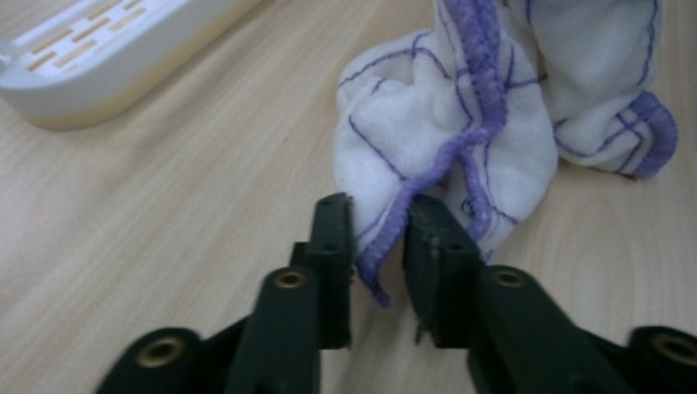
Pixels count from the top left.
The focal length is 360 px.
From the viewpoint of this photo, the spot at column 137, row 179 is 14.6 cm away.
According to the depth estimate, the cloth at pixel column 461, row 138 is 9.1 cm from the camera.
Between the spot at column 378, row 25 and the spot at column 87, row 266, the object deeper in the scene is the spot at column 378, row 25.
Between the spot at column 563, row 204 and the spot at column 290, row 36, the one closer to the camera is the spot at column 563, row 204.
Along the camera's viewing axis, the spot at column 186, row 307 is 11.9 cm out.
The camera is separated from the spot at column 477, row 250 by 7.2 cm.
